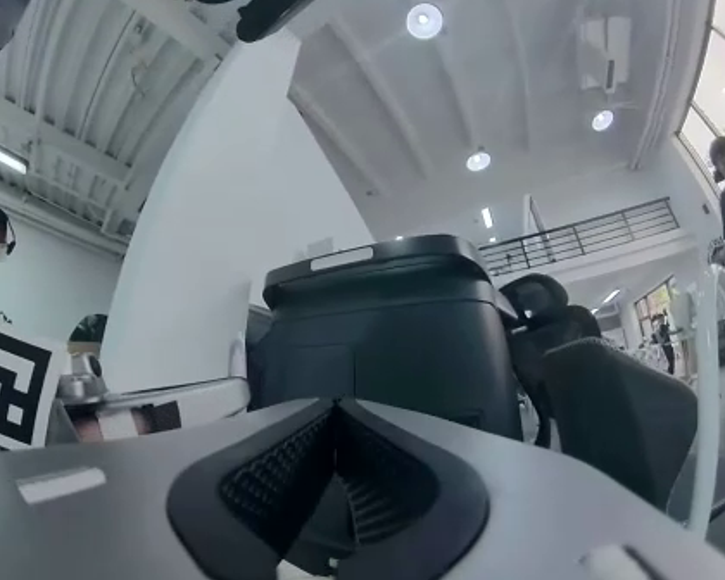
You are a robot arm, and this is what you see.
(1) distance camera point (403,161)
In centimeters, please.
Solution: about 594.3 cm
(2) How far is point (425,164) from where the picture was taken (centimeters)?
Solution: about 587.8 cm
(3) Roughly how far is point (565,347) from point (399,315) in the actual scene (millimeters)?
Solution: about 403 mm
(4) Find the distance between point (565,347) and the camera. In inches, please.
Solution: about 20.3 in
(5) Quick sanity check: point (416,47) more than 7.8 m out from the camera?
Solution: no
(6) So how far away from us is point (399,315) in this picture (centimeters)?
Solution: about 48.1 cm
